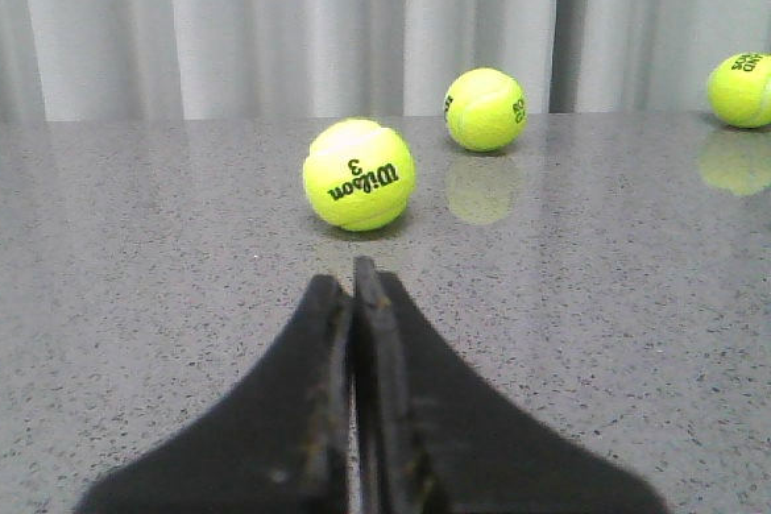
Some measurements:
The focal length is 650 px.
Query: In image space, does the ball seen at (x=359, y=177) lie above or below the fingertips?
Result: above
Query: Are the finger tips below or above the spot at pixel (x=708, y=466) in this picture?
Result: above
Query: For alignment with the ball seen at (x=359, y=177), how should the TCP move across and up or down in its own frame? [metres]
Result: 0.009 m right and 0.057 m down
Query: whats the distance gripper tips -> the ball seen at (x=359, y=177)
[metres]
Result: about 0.243 m
